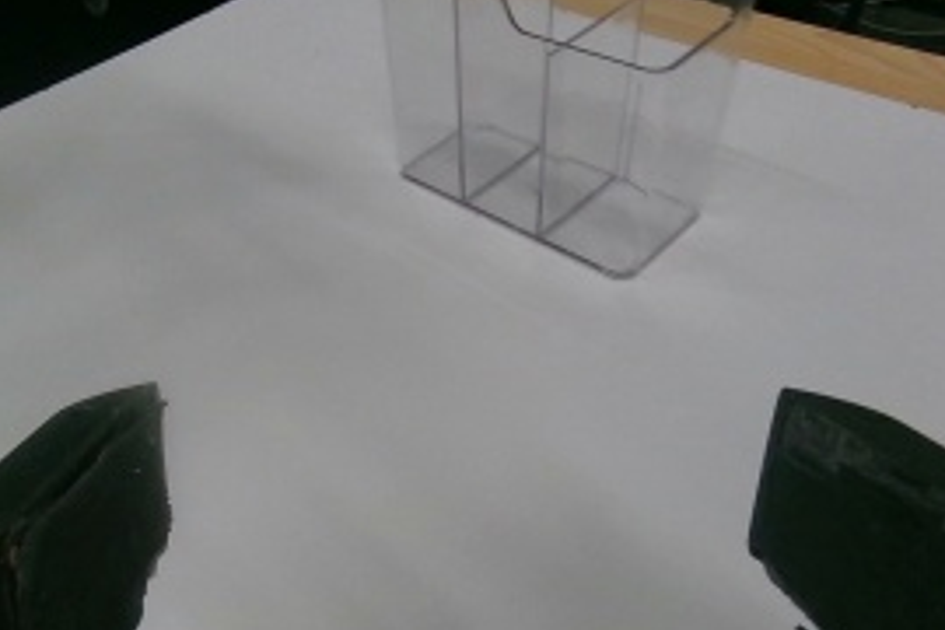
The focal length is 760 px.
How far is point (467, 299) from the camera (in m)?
0.301
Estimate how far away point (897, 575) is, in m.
0.072
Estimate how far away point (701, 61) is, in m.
0.244
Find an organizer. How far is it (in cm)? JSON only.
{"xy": [561, 71], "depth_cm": 25.6}
